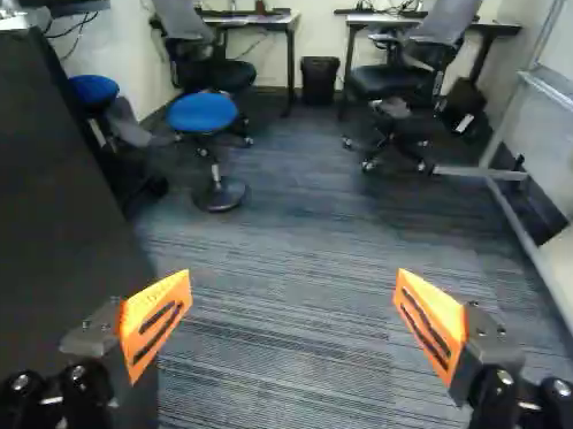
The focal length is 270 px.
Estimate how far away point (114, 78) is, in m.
2.015
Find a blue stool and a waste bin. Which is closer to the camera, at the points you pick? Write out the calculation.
Blue stool: at (203, 114), depth ≈ 127.3 cm
Waste bin: at (318, 68), depth ≈ 259.2 cm
Compare the depths: 127.3 < 259.2
Closer: blue stool
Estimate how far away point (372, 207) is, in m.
1.602
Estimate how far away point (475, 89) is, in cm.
230.0
